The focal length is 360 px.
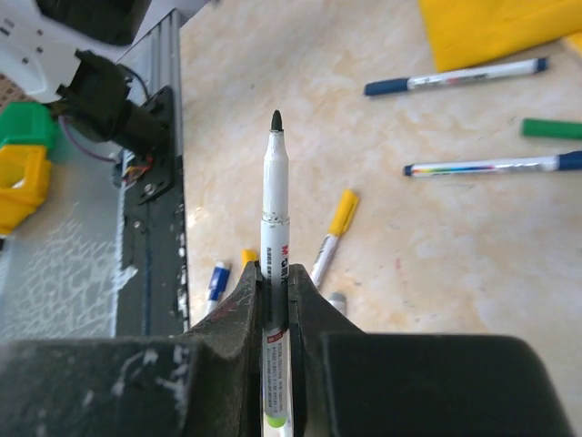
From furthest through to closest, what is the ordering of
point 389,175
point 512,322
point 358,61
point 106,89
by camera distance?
point 106,89 > point 358,61 > point 389,175 > point 512,322

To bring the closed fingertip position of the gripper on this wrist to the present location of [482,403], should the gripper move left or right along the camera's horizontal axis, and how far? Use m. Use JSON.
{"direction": "right", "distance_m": 0.020}

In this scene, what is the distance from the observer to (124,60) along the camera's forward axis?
28.27 inches

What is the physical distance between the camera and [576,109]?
239 millimetres

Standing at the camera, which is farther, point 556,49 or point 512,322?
point 556,49

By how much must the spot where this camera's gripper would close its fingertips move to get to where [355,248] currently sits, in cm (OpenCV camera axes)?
(5.7, 0.2, 14.7)

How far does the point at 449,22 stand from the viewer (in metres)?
0.29

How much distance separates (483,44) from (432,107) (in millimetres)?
58

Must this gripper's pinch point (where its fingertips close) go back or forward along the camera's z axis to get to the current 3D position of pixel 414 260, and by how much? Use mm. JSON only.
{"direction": "forward", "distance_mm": 116}

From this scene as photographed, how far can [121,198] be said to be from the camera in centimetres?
52.7

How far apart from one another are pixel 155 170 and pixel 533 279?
447 millimetres

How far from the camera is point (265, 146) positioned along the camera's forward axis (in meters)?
0.40

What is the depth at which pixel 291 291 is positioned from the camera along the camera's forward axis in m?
0.11

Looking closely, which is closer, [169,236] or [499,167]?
[499,167]

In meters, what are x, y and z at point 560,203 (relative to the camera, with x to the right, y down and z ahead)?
(0.173, -0.012, 0.226)

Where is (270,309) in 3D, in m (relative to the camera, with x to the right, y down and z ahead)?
(-0.005, 0.023, 0.094)

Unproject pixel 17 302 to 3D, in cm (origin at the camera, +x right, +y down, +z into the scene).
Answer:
(-46.4, 13.8, 59.8)

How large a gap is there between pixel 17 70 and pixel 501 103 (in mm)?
447

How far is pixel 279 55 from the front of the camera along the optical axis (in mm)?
440

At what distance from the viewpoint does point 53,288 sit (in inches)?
21.49

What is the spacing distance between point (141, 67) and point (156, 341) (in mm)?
743

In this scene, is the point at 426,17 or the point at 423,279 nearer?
the point at 423,279

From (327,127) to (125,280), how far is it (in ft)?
1.03

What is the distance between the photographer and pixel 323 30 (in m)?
0.41

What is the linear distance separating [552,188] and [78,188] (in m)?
0.67

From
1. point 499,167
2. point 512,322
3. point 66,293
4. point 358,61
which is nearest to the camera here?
point 512,322

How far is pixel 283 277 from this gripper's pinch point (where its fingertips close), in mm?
25
